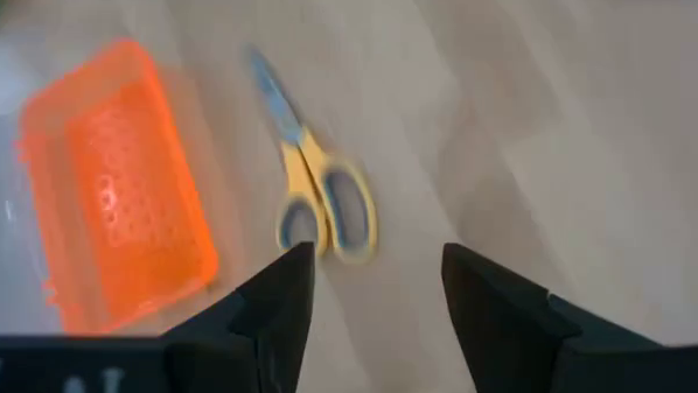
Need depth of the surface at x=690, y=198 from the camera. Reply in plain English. 21.8 centimetres, roughly.
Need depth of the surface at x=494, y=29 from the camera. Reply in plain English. 25.9 centimetres, roughly.
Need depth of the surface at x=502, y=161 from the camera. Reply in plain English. 24.7 centimetres, roughly.
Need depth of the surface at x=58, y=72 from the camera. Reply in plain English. 36.4 centimetres, roughly.
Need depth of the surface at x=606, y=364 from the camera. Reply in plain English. 5.0 centimetres, roughly.
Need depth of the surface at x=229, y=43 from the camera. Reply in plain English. 31.5 centimetres, roughly.
